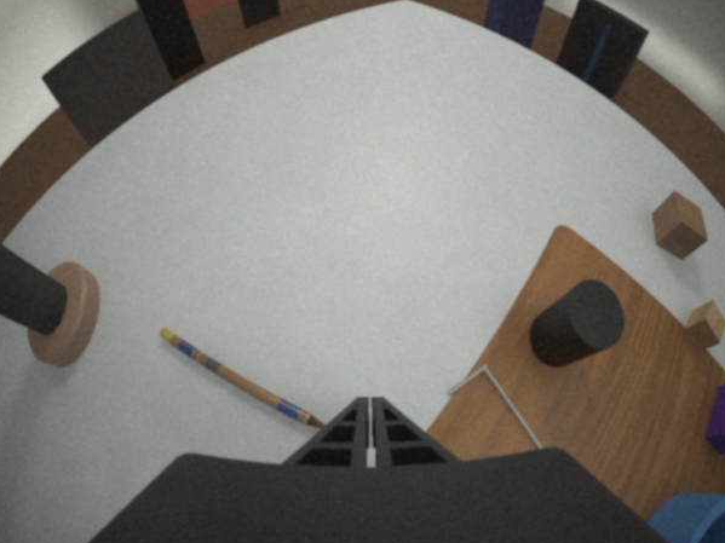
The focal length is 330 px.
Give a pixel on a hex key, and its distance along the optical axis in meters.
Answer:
(501,393), 0.165 meters

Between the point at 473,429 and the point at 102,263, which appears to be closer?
the point at 473,429

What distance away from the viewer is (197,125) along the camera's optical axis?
11.41 inches

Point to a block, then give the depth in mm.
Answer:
(706, 325), 150 mm

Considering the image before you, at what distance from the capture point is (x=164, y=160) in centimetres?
27.0

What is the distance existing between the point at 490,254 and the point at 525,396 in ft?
0.312

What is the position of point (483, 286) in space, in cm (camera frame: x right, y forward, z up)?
(7.7, 19.9, -0.9)

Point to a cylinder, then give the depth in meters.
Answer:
[577,324], 0.134 meters

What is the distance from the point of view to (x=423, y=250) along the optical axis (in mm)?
211

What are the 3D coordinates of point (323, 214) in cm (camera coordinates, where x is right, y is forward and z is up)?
(-2.7, 22.7, 4.0)

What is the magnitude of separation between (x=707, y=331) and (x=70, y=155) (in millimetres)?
3107

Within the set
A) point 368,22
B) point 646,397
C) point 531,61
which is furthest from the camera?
point 368,22

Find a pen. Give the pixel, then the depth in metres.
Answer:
(241, 381), 0.171 metres

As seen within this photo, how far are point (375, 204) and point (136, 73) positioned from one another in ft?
8.041

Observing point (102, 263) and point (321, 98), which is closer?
point (102, 263)

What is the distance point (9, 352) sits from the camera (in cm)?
18.5

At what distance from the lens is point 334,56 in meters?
0.336

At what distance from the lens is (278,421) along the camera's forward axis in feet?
0.549

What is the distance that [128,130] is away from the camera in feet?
1.004

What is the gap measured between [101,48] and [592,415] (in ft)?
8.558

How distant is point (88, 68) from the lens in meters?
1.290
